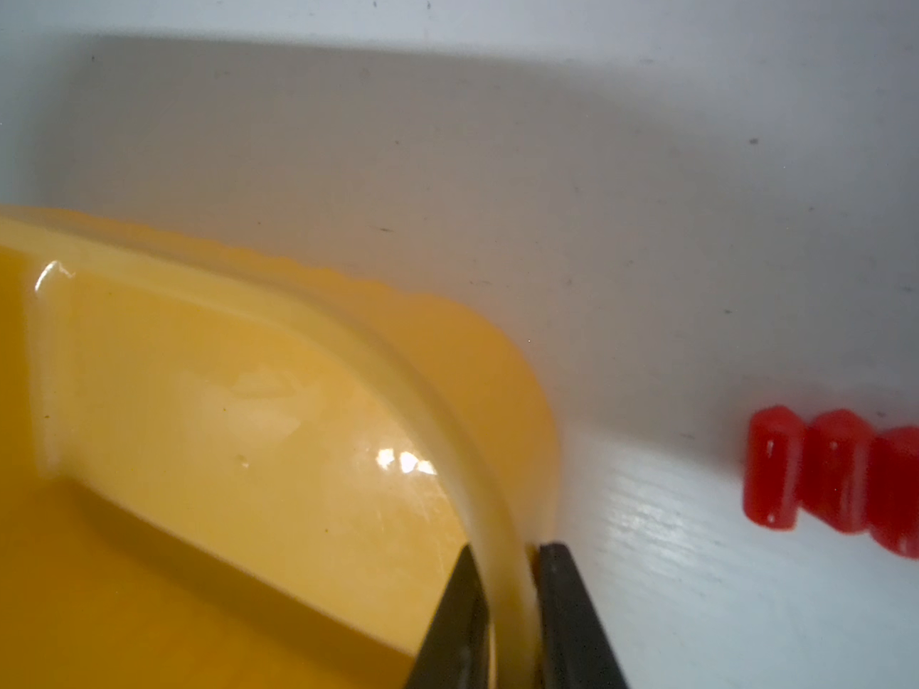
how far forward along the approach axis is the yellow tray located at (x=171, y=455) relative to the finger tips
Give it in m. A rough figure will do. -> 0.08 m
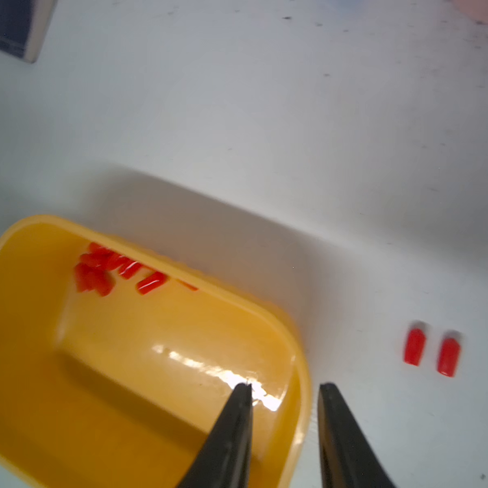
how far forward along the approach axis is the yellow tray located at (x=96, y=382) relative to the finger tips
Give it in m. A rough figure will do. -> 0.10 m
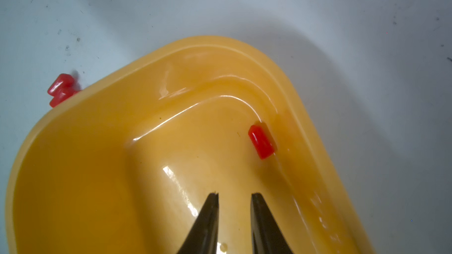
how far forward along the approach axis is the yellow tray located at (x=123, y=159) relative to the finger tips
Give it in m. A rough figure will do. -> 0.05 m
